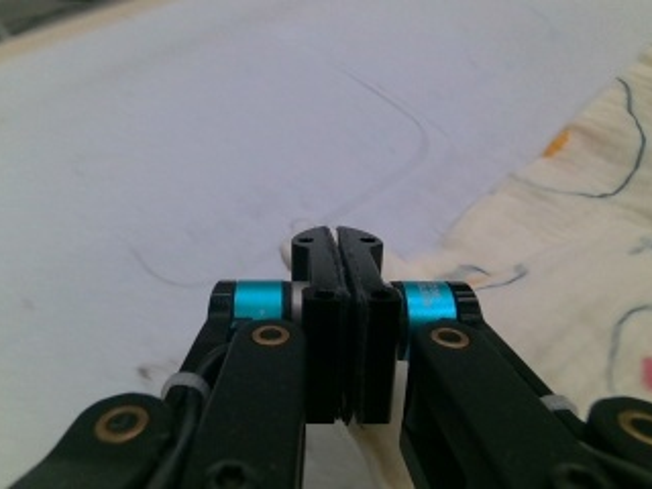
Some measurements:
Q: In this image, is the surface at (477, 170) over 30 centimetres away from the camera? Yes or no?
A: no
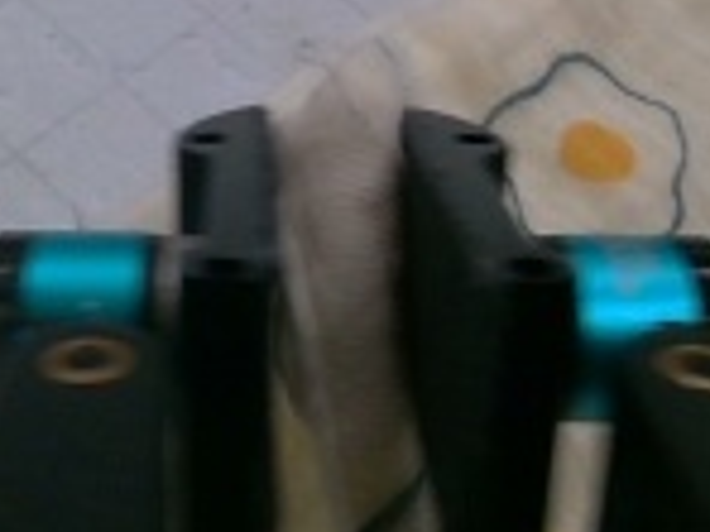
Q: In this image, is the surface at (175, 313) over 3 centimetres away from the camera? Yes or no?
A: yes
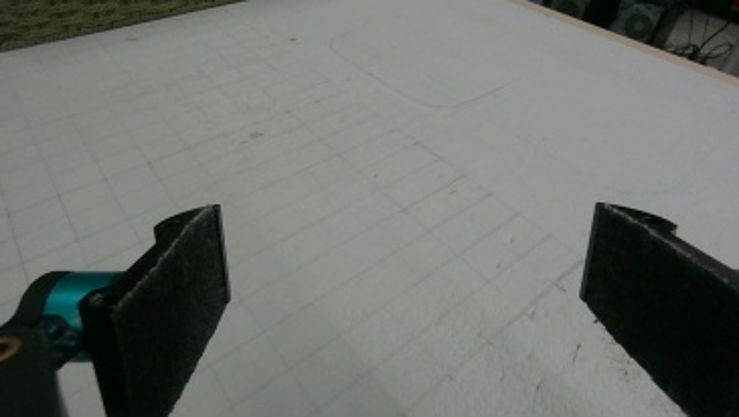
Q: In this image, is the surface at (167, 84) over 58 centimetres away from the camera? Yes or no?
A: no
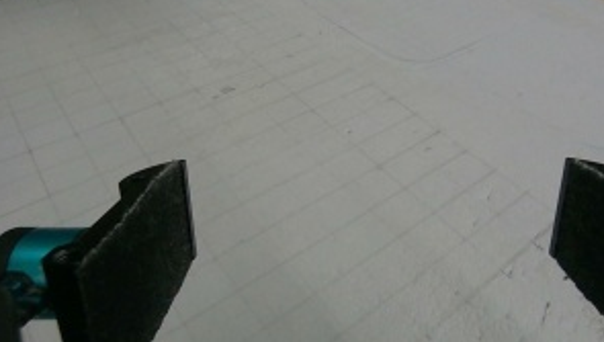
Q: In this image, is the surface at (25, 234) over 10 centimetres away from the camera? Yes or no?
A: no
